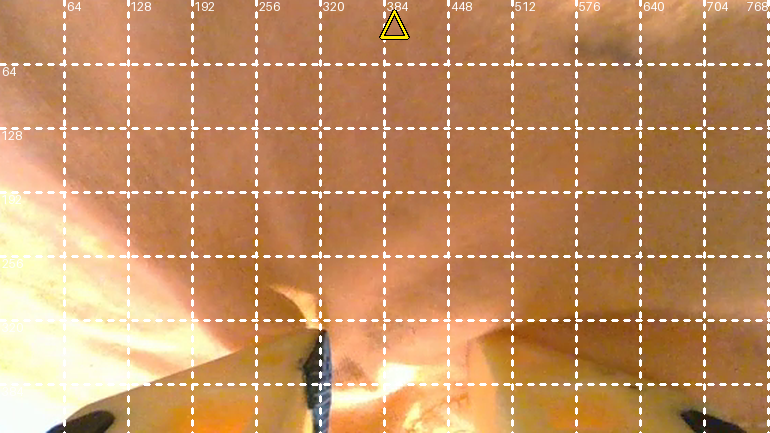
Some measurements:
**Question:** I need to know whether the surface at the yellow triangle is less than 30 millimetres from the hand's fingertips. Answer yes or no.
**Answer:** No.

